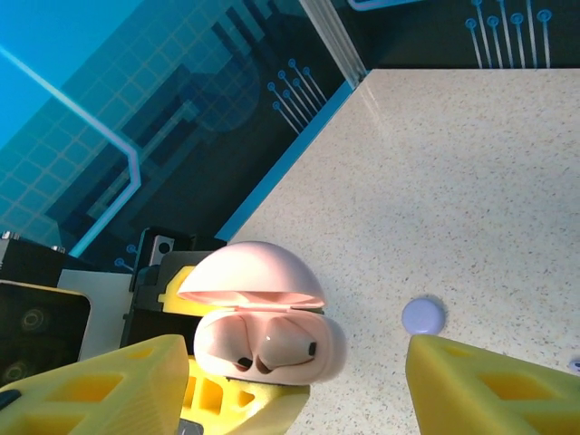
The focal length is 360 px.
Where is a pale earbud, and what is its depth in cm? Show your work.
Position in the image: (286, 344)
Edges: (263, 342), (313, 358)
Size in the image = sqrt((313 - 263)^2 + (358 - 342)^2) = 52 px
Physical size ≈ 1.4 cm
Distance from the camera = focal length * physical size / size in the image = 360 * 1.4 / 52 = 9.7 cm
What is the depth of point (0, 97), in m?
0.56
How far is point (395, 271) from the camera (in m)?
0.50
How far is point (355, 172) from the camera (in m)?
0.67
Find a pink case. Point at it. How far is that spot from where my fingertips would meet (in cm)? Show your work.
Where the fingertips would meet: pixel (296, 352), depth ≈ 9.3 cm
Pink case: pixel (255, 278), depth ≈ 9.6 cm
Forward = object depth - fingertip depth = 9.6 - 9.3 = 0.3 cm
Right of the fingertips ≈ -1.1 cm
Down from the fingertips ≈ -1.9 cm
Distance = sqrt(forward^2 + right^2 + down^2) = sqrt(0.3^2 + (-1.1)^2 + (-1.9)^2) = 2.2 cm
